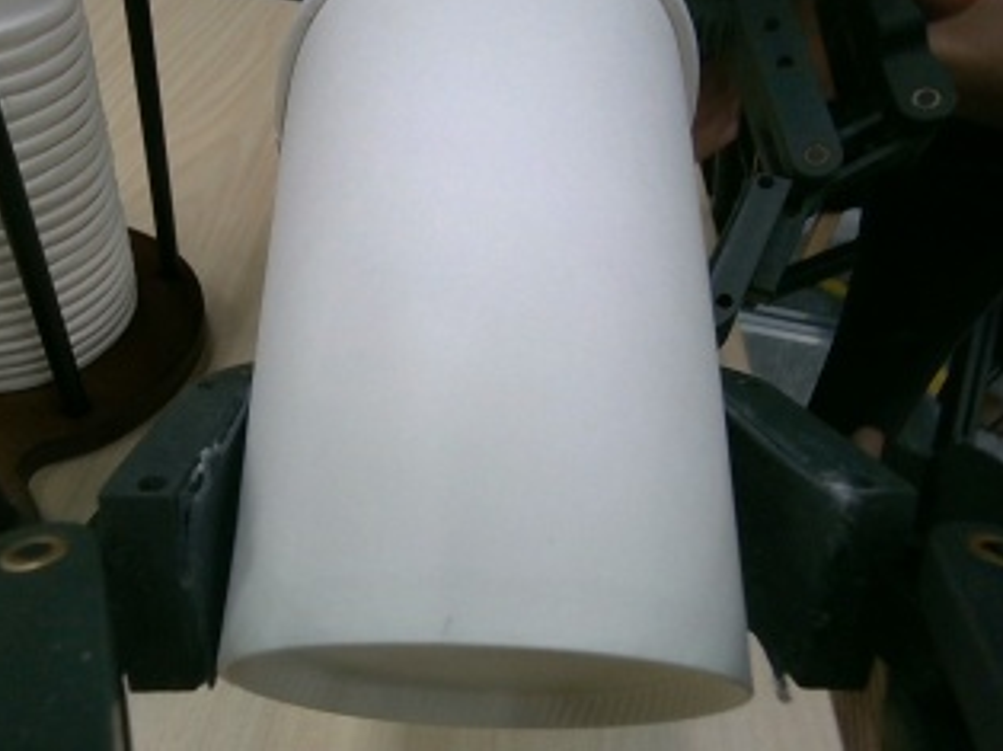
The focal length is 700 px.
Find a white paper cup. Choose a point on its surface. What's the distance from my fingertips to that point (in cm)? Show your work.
Where the fingertips would meet: pixel (465, 413), depth ~ 11.4 cm
White paper cup: pixel (487, 560), depth ~ 5.7 cm
Ahead = object depth - fingertip depth = 5.7 - 11.4 = -5.7 cm
Right of the fingertips ~ -0.3 cm
Down from the fingertips ~ 0.9 cm
Straight-line distance = sqrt(ahead**2 + right**2 + down**2) = sqrt((-5.7)**2 + (-0.3)**2 + 0.9**2) = 5.8 cm
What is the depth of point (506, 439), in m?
0.061
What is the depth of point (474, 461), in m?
0.060
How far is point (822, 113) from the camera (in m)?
0.143
